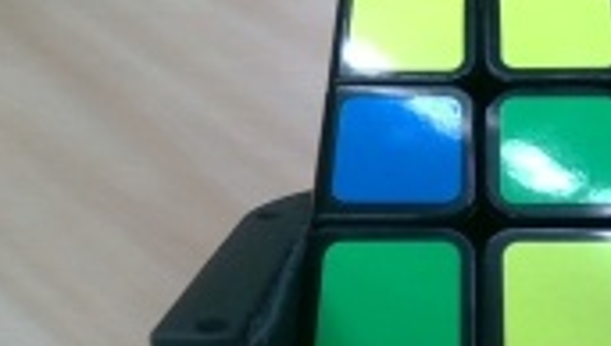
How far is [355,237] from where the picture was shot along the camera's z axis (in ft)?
0.264

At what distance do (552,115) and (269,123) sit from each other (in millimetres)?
128

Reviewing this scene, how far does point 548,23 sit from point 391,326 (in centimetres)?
4.1

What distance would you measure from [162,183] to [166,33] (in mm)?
51

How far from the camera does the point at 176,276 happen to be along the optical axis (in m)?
0.188

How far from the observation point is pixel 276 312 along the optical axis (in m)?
0.071

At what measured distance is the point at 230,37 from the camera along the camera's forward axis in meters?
0.226

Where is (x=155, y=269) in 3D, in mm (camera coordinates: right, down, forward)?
(-33, 22, 190)

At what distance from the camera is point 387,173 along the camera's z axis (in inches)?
3.28

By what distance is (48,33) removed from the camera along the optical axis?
0.795ft

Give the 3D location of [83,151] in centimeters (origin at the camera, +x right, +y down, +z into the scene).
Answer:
(-5.4, -0.5, 21.5)

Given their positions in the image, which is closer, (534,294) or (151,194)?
(534,294)

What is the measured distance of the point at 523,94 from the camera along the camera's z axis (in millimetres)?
85

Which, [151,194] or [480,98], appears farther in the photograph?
[151,194]

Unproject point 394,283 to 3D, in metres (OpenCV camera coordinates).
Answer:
(0.009, 0.011, 0.077)

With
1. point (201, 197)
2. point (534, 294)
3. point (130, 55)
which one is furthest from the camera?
point (130, 55)

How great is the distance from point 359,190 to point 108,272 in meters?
0.122

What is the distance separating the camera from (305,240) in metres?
0.083

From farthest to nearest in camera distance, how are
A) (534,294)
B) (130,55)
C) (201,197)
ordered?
(130,55)
(201,197)
(534,294)

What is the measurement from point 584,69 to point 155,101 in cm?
15.1

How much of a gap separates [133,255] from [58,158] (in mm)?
38

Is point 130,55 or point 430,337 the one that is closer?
point 430,337

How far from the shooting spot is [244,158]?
0.201 m
